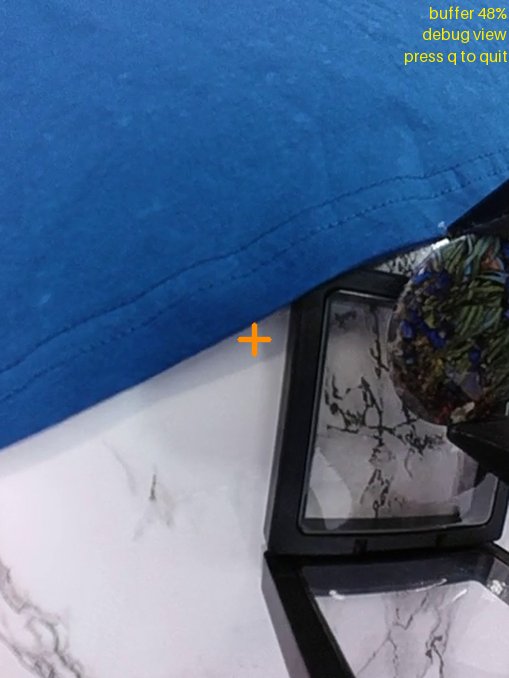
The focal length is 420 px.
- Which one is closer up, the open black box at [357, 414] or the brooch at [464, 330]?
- The brooch
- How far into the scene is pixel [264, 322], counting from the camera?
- 10.0 centimetres
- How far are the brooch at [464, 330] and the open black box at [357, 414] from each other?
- 3.6 centimetres
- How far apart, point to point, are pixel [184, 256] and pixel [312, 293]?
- 3.1 centimetres
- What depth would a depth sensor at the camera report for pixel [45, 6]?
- 9.2 centimetres
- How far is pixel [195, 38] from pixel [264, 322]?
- 8.4 centimetres
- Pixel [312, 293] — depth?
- 9.7 centimetres
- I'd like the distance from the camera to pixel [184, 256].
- 9.5 centimetres
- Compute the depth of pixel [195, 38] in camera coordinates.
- 9.9 centimetres
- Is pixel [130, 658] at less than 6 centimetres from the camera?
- No
